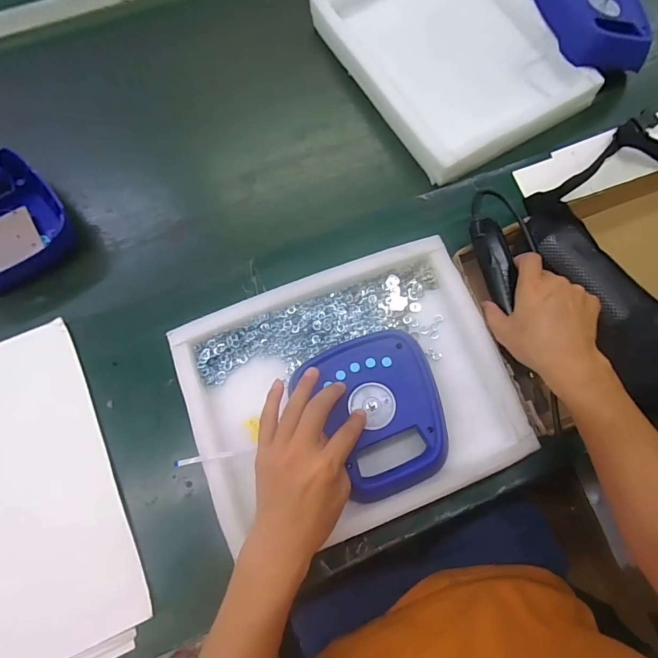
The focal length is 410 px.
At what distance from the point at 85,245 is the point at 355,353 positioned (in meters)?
0.404

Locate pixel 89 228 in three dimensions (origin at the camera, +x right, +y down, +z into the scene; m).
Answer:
(-0.321, -0.130, 0.614)

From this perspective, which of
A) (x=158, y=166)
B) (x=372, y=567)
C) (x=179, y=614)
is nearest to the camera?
(x=179, y=614)

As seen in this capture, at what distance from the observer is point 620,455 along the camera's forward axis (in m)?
0.362

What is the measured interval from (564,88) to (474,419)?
512mm

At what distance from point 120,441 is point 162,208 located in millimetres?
320

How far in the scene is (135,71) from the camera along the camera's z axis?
70.0 centimetres

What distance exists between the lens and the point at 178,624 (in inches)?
16.81

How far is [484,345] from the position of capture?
468mm

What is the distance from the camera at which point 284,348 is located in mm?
505

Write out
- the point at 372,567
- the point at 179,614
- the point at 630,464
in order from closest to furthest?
the point at 630,464, the point at 179,614, the point at 372,567

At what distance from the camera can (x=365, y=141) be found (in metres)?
0.630

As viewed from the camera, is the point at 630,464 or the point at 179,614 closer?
the point at 630,464

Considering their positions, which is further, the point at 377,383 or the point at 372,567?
the point at 372,567

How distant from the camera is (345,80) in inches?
26.60

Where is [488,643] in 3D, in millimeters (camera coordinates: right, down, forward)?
(153, 302, 349)

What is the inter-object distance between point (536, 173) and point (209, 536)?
2.105 ft

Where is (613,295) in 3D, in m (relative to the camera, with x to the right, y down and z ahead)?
(0.343, -0.037, 0.469)

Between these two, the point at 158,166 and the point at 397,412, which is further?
the point at 158,166

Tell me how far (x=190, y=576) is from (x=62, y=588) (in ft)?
1.855

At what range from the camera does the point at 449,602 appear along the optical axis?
44.3 cm

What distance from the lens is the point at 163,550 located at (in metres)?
0.456

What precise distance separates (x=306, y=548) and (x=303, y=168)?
49.7cm
